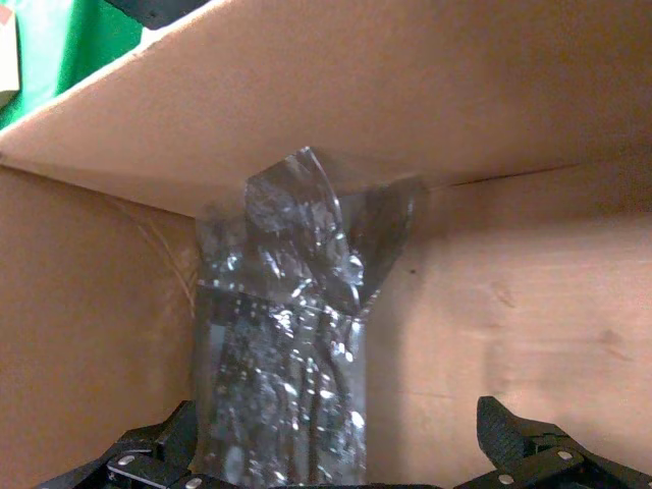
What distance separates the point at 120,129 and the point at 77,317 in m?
0.116

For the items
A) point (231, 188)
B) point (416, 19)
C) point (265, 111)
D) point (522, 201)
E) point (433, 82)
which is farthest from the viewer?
point (231, 188)

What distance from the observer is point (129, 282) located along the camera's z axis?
0.251 m

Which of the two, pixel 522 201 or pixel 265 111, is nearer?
pixel 265 111

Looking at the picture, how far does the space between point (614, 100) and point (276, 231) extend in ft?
0.554

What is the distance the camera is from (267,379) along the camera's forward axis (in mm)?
241

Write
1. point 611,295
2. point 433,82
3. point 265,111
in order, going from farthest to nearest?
point 611,295 → point 265,111 → point 433,82

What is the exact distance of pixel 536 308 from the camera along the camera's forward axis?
0.201m

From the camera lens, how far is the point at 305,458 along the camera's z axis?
0.738 ft

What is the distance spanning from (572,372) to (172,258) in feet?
0.808

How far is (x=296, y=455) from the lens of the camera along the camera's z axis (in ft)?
0.744

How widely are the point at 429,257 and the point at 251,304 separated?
0.379 feet

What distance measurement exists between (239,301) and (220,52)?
174 mm

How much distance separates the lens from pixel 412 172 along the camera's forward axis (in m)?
0.215

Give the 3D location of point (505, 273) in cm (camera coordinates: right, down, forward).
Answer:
(9.7, 1.6, 21.1)

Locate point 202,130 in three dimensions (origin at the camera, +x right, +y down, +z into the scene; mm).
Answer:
(-52, -48, 170)

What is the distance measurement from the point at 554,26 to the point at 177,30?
107 millimetres

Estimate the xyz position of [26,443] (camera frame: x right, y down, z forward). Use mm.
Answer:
(-148, 101, 198)

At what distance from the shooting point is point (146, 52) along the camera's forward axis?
0.123 m

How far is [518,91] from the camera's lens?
0.140 meters

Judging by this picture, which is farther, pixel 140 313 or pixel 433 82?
pixel 140 313

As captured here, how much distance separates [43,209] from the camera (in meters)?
0.212

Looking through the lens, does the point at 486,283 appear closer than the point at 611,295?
No
